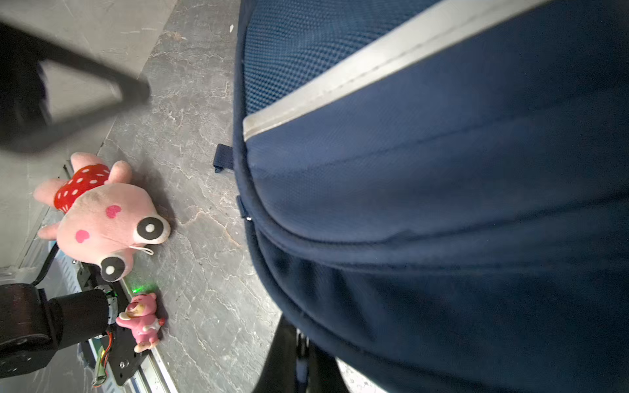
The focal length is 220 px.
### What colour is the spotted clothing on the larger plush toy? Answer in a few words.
Red with white spots.

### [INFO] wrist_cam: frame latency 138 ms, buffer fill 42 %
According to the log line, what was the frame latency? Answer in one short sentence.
The frame latency was 138 ms.

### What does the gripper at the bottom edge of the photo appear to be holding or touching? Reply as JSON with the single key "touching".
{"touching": "the edge of a navy fabric bag"}

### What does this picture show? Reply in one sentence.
A close view of a navy fabric item with a pale stripe, above a grey marbled surface with two pink toys and some robot hardware on the left.

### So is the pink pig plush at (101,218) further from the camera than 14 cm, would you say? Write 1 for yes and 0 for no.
1

